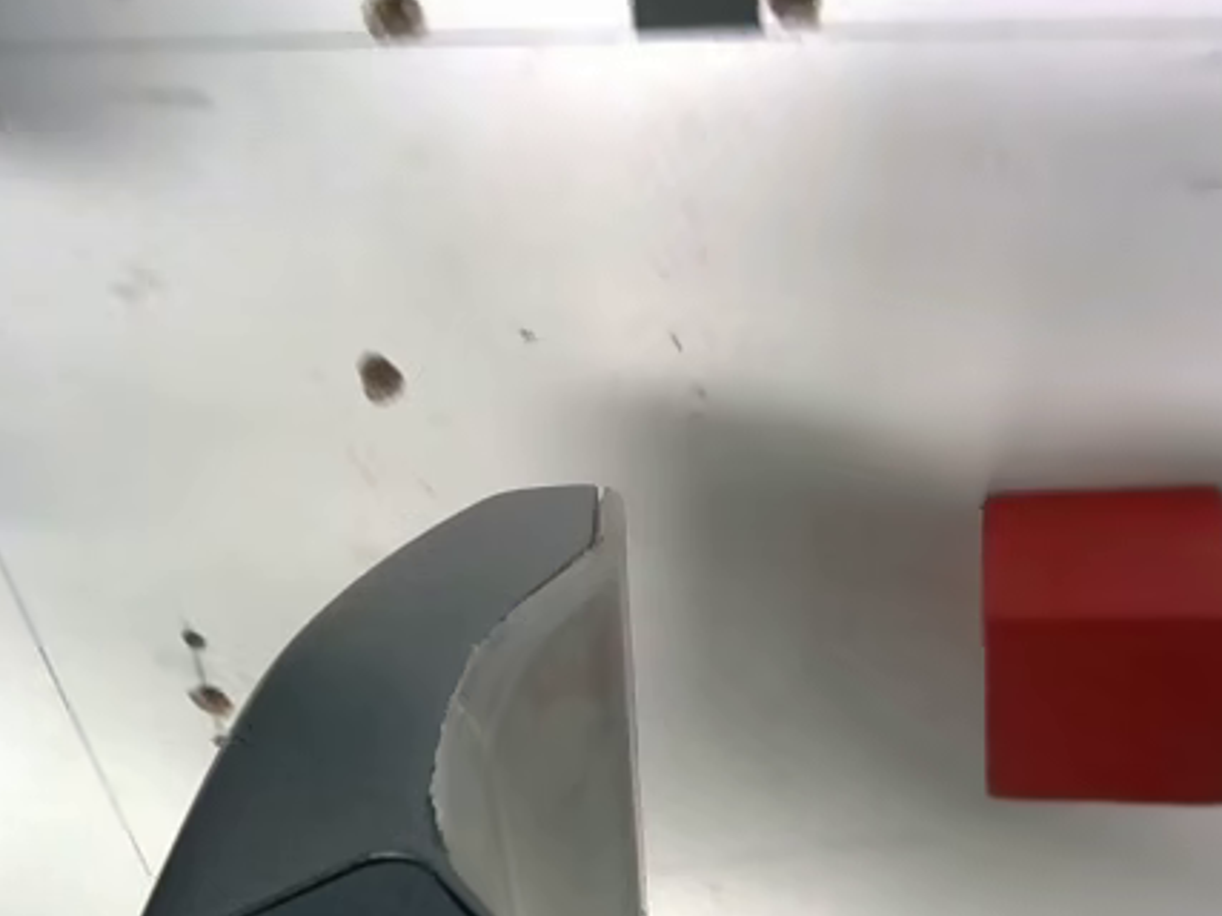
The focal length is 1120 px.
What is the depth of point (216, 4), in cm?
18.6
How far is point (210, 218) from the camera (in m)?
0.211
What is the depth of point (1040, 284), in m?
0.182
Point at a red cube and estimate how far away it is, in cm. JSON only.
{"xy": [1117, 593], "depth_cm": 17.2}
